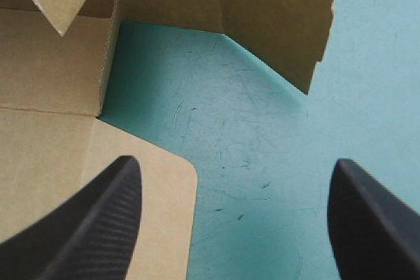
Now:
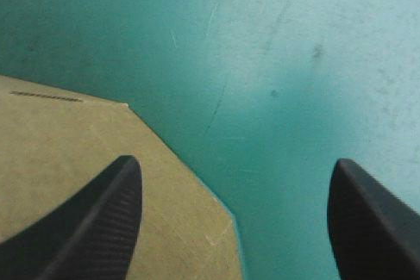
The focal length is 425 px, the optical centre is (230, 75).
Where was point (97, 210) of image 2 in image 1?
on the gripper
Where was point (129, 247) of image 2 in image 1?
on the gripper
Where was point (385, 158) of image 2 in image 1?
[335, 51]
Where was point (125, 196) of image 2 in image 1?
on the gripper
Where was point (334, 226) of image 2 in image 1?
on the gripper
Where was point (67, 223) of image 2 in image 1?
on the gripper
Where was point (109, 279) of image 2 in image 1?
on the gripper
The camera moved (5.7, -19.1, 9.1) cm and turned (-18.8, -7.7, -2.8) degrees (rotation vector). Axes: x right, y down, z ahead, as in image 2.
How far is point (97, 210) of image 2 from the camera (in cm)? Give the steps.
In image 1: it moves with the camera, so can't triangulate
Estimated depth ≈ 8.8 cm
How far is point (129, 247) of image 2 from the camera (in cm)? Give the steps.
In image 1: it moves with the camera, so can't triangulate
Estimated depth ≈ 11.2 cm
